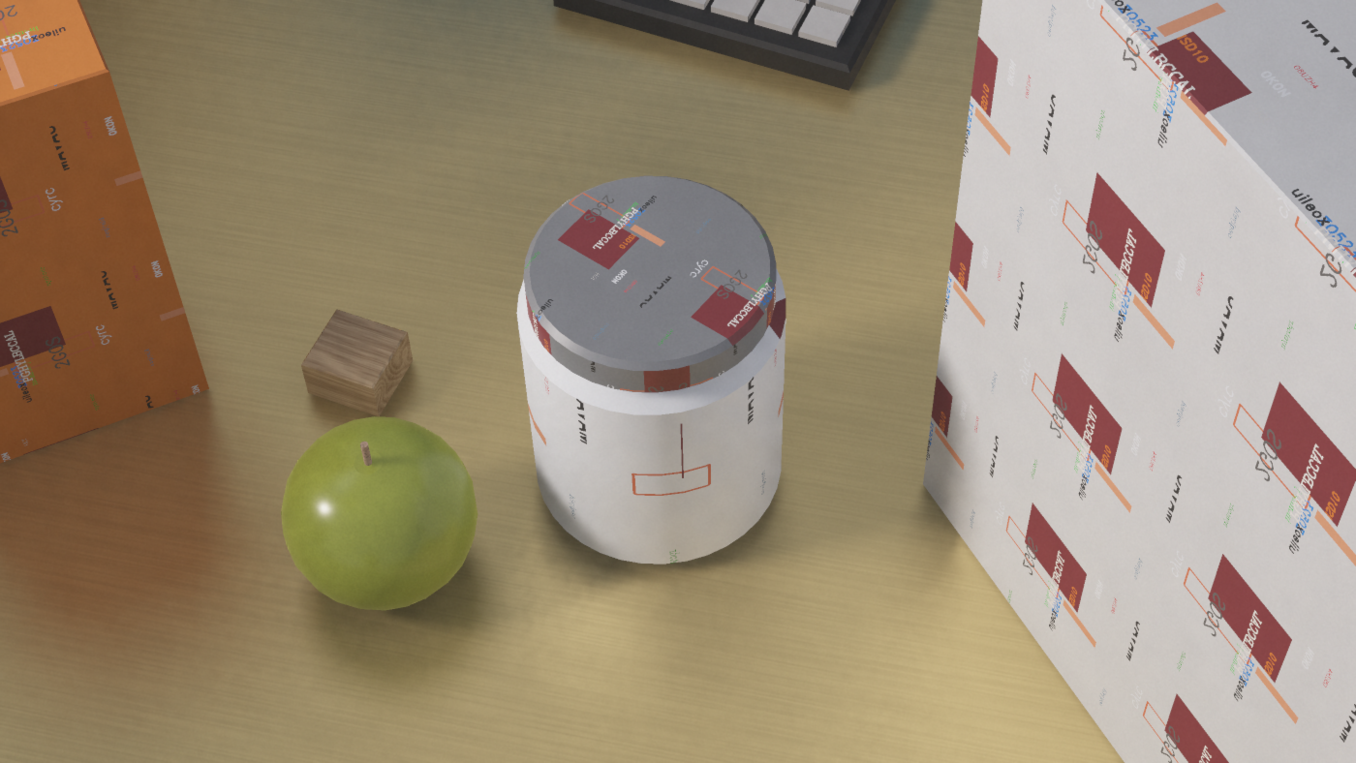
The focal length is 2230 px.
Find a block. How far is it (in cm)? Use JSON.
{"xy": [357, 362], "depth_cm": 79.4}
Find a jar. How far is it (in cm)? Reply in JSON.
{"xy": [654, 368], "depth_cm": 67.4}
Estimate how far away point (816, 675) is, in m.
0.736
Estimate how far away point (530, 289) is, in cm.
69.2
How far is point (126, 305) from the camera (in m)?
0.759
